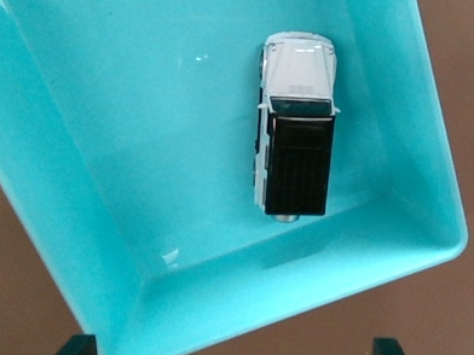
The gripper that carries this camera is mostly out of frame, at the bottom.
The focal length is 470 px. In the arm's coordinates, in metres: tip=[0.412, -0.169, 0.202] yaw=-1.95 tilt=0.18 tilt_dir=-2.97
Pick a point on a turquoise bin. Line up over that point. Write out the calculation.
Turquoise bin: pixel (91, 22)
Where the gripper would land: (227, 183)
Offset right in the image ≈ -0.090 m
Offset up in the image ≈ 0.120 m
Image right, in the arm's axes = (cos(yaw), sin(yaw)) = (cos(-1.95), sin(-1.95)) = (-0.370, -0.929)
Image up, in the arm's axes = (-sin(yaw), cos(yaw)) = (0.929, -0.370)
Move = offset right * image right + offset up * image up = -0.090 * (-0.370, -0.929) + 0.120 * (0.929, -0.370) = (0.145, 0.039) m
New position = tip + move = (0.412, -0.169) + (0.145, 0.039) = (0.557, -0.130) m
Length of the move = sqrt(0.145^2 + 0.039^2) = 0.150 m
Lined up to begin with (within 0.02 m)? 0.150 >= 0.02, so no
